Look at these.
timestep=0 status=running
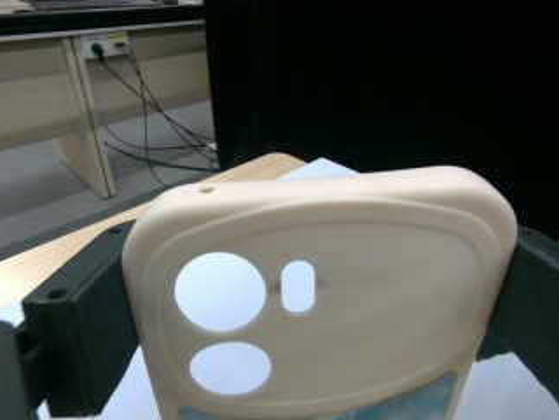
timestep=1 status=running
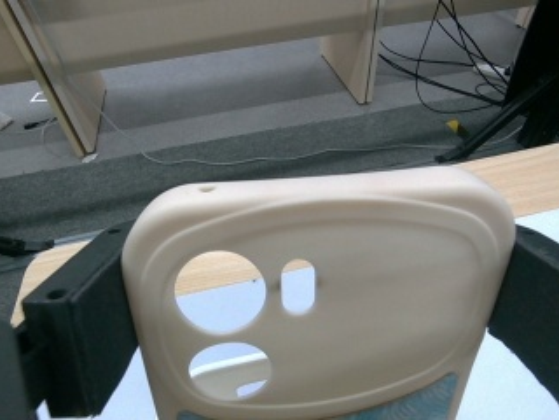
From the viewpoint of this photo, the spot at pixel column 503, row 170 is 0.40 m away.
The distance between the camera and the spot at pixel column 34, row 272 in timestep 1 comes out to 0.34 m.
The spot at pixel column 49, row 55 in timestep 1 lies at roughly 1.28 m from the camera.
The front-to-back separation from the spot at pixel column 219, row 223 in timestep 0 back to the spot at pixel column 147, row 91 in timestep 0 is 1.54 m.
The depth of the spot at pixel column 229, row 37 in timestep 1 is 1.40 m.
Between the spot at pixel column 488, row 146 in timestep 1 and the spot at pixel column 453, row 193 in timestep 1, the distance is 1.58 m.
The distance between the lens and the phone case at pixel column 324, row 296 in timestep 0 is 0.08 m.
